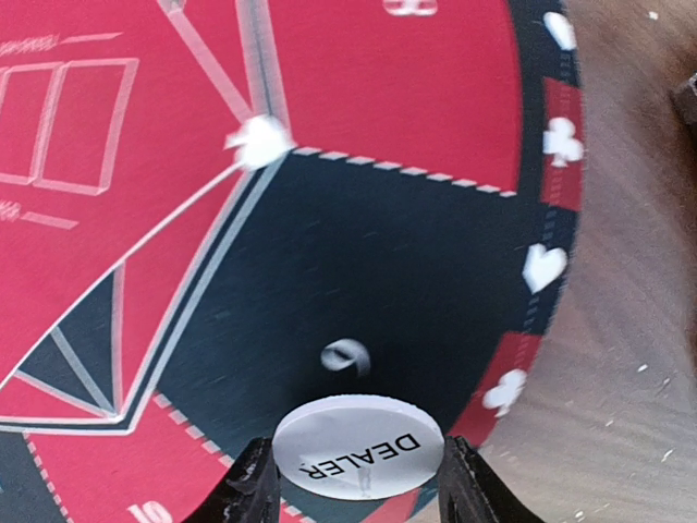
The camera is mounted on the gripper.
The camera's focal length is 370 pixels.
For my depth test, please say which of the white DEALER button located at (357, 445) and the spot at (549, 362) is the farther object.
spot at (549, 362)
Is the spot at (357, 259) more distant from the camera than 6 in?
no
Could you work out the distance between the white DEALER button located at (357, 445) and the spot at (660, 364)? Report lengths in inches. A rough figure will do. Just the number.
5
Find the depth of the spot at (104, 460). Report lengths in inches. A rough figure will do. Just the number.
4
How much distance separates the camera from the spot at (432, 218)? Report lengths in inches. A rough figure will do. Just the number.
4
